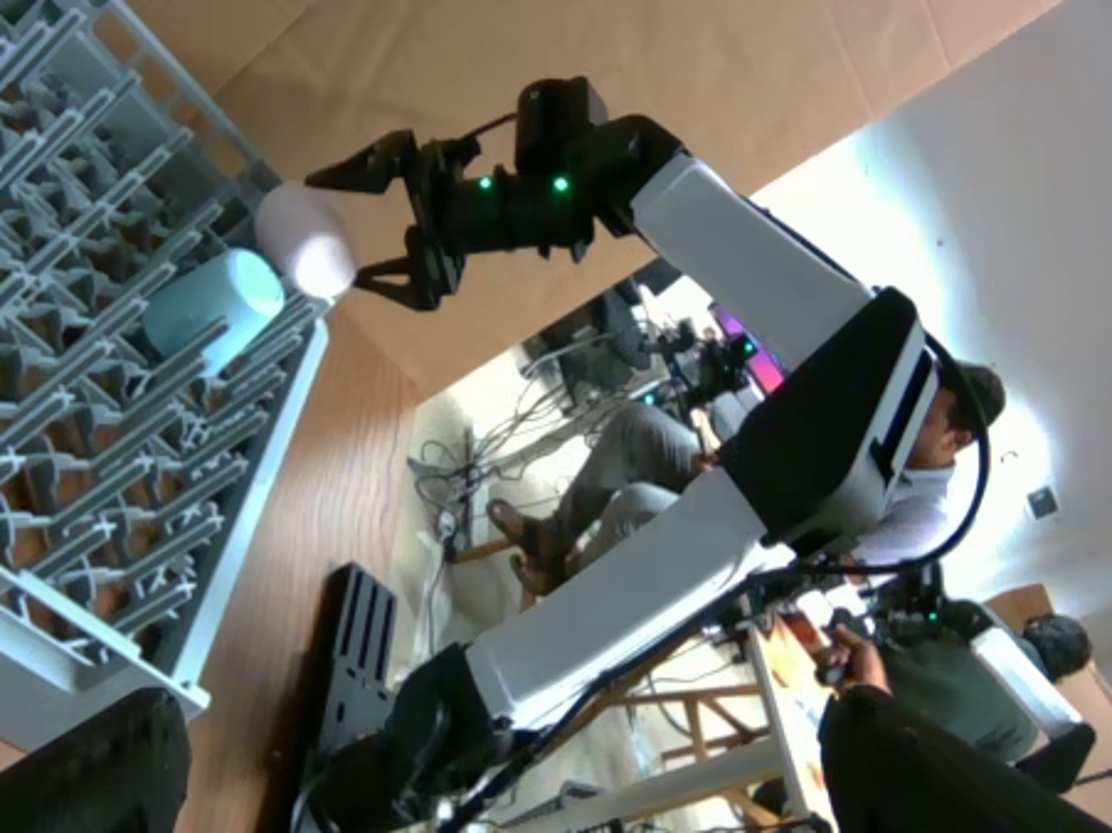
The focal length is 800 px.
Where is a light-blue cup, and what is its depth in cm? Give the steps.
Location: (233, 292)
Edges: (164, 356), (262, 259)
Apparent size = sqrt((262 - 164)^2 + (356 - 259)^2) = 138 px
Actual size ≈ 10.2 cm
Distance = focal length * actual size / apparent size = 800 * 10.2 / 138 = 59.1 cm
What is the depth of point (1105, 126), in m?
3.480
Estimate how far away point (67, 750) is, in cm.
7.3
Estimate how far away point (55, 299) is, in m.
0.545
